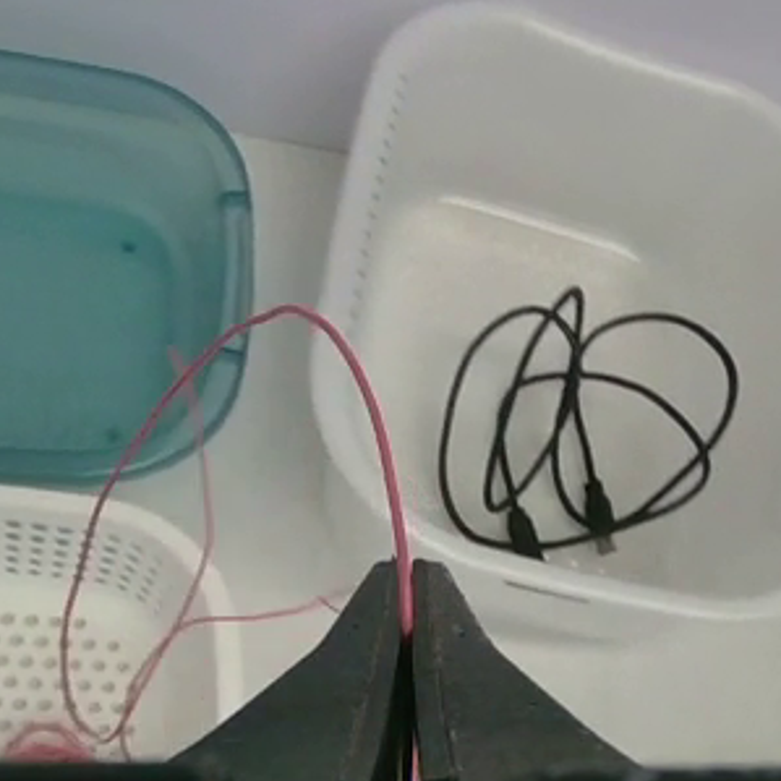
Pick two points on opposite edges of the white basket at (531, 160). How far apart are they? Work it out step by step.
Real size ≈ 35.1 cm
Opposite edges: (582, 36), (600, 637)
Apparent size = √((600 - 582)² + (637 - 36)²) = 601 px
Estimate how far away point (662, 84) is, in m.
0.622
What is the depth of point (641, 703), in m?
0.603
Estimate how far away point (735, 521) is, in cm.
58.0
